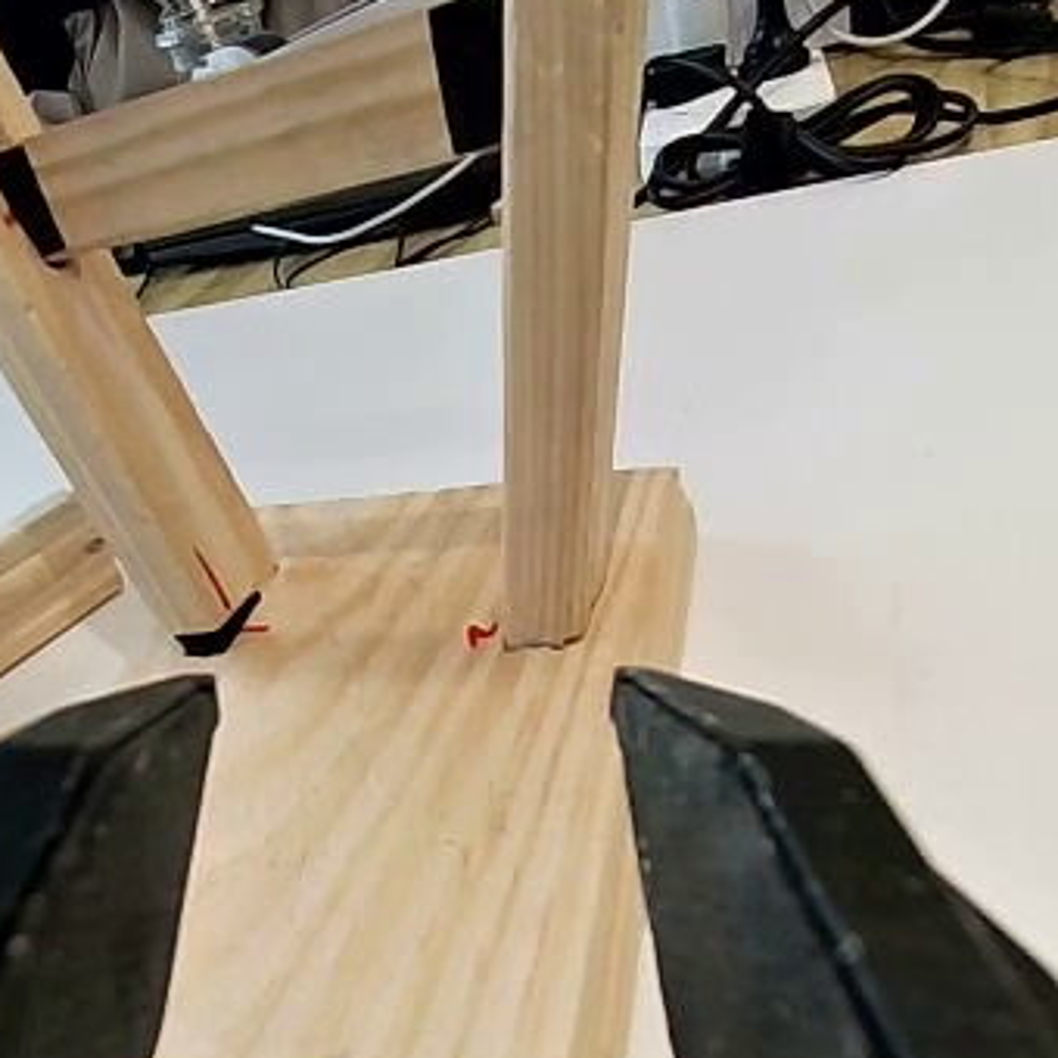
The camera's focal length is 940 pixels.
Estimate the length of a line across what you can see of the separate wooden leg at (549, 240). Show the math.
Real span ≈ 2.1 cm
Opposite edges: (507, 240), (625, 241)
Apparent span = √((625 - 507)² + (241 - 240)²) = 118 px
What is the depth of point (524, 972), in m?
0.151
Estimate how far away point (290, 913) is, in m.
0.174
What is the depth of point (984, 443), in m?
0.247
